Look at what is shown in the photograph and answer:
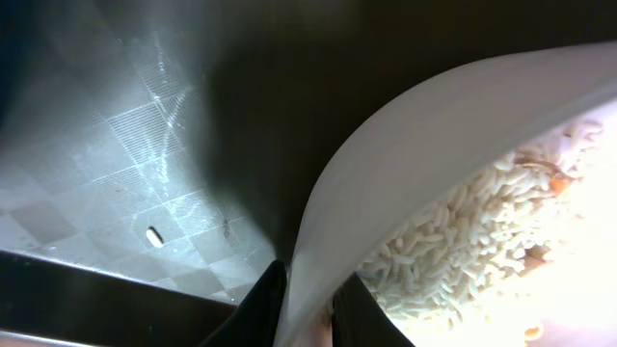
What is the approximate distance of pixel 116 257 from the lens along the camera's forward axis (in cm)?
9.2

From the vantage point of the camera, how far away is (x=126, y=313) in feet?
0.31

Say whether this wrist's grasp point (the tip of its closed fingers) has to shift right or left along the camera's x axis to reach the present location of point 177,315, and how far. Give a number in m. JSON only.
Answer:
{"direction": "left", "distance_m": 0.041}

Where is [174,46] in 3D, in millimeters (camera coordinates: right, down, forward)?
(-28, -27, 67)

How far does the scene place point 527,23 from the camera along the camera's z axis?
7.2 centimetres

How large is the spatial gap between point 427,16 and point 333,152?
0.04 metres

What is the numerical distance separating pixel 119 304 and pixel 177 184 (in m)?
0.04

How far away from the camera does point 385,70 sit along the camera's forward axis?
7.4 cm

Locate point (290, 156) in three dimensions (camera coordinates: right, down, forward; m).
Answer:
(-0.004, -0.004, 0.082)

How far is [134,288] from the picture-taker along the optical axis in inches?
3.83

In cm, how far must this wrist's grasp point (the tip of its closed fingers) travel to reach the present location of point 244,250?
2.2

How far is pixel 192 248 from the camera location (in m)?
0.09

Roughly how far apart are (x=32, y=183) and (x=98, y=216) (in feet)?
0.06

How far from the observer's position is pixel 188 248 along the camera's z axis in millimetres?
93

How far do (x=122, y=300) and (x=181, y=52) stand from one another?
7.7 centimetres

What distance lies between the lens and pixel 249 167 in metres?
0.08

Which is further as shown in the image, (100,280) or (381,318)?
(100,280)

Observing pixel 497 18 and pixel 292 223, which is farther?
pixel 292 223

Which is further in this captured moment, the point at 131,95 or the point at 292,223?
the point at 292,223

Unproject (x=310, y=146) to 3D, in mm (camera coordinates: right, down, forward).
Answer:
(1, -7, 81)

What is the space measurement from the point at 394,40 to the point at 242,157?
4.6 cm

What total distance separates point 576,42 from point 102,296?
0.14 meters

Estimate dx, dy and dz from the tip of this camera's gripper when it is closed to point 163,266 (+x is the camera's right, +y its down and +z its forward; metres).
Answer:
(-0.043, -0.006, 0.001)

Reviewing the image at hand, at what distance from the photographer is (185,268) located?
0.318 feet
